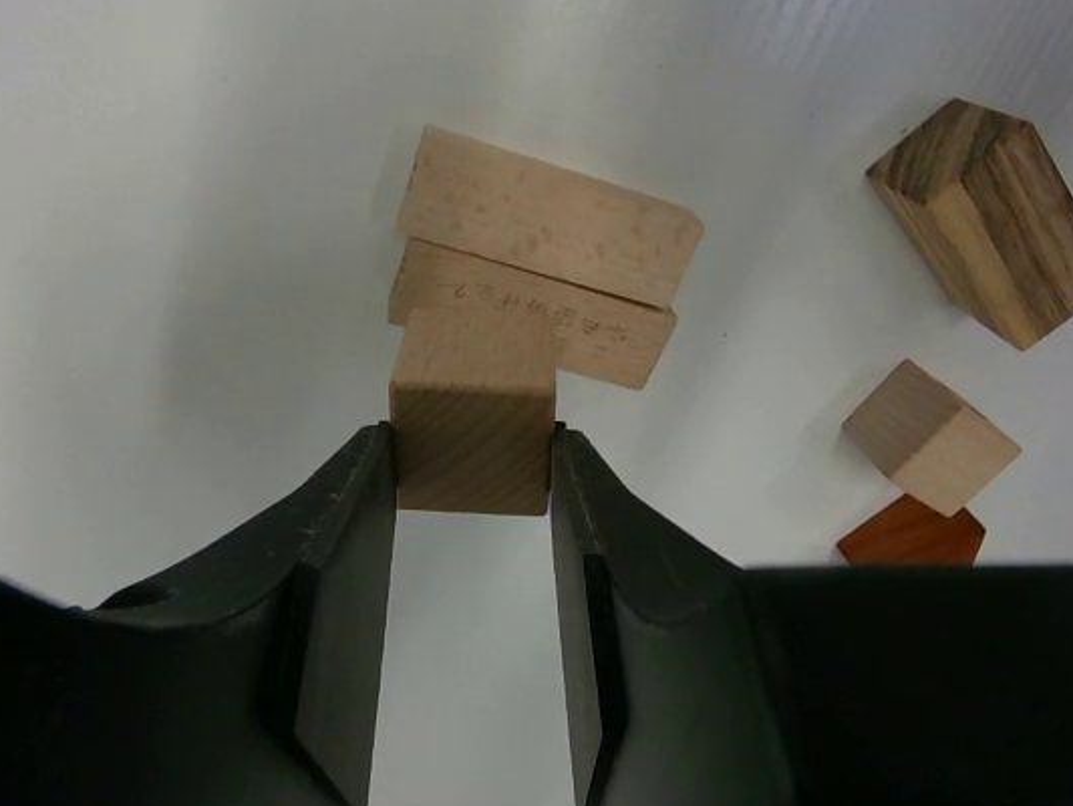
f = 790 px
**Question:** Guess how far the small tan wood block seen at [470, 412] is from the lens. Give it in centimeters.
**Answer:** It's roughly 14.1 cm from the lens.

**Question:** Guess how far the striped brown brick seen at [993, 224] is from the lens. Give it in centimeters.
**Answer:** It's roughly 19.4 cm from the lens.

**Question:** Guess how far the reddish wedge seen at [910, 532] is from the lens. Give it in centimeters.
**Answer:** It's roughly 26.3 cm from the lens.

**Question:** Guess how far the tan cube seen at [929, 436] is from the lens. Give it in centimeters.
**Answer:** It's roughly 22.5 cm from the lens.

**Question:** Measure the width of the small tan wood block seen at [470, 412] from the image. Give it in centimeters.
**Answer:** Best guess: 2.9 cm.

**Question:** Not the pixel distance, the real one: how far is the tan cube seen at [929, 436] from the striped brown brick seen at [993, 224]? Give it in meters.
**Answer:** Roughly 0.064 m.

